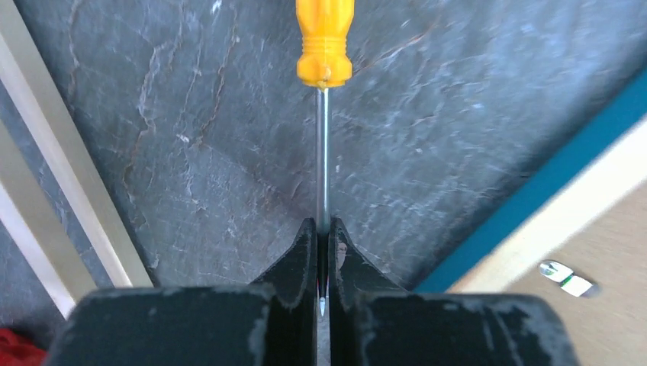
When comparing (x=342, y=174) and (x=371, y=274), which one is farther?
(x=342, y=174)

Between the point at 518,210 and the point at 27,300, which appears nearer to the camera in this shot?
the point at 518,210

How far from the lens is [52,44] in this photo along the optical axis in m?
0.15

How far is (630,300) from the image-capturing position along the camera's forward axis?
124mm

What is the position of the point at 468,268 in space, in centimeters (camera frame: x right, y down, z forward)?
(5.4, 3.2, 12.6)

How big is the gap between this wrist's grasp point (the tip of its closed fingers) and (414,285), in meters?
0.05

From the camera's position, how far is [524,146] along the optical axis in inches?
4.71

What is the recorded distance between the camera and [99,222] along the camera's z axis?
0.16 metres

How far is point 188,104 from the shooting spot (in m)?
0.14

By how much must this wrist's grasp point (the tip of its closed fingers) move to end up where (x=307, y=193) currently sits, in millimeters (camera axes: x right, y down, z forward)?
(-7, -14, 0)

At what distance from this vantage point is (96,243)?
16.8 centimetres

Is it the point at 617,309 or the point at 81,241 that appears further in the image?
the point at 81,241

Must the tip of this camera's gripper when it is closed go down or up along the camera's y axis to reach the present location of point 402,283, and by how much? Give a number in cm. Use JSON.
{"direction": "down", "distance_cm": 2.9}

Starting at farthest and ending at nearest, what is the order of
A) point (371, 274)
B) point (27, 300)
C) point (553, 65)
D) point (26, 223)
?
1. point (27, 300)
2. point (26, 223)
3. point (553, 65)
4. point (371, 274)

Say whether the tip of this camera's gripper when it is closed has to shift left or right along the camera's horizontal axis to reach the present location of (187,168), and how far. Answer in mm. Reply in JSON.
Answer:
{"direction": "left", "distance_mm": 66}

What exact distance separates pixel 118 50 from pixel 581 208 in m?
0.19

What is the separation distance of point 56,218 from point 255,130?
3.88 inches

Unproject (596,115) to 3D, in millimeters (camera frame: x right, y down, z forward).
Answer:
(91, -23, 110)

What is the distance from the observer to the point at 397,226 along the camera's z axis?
0.15 meters

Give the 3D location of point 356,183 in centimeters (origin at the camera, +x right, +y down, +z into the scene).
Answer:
(1.2, 0.0, 14.2)

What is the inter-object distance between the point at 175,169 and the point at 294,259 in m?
0.10

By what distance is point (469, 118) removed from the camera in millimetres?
120

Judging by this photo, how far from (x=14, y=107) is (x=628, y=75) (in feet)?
0.83

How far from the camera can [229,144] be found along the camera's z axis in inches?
5.83

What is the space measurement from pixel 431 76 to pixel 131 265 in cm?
17.9

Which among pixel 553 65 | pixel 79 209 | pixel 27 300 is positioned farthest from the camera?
pixel 27 300

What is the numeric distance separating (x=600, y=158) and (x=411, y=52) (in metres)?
0.07
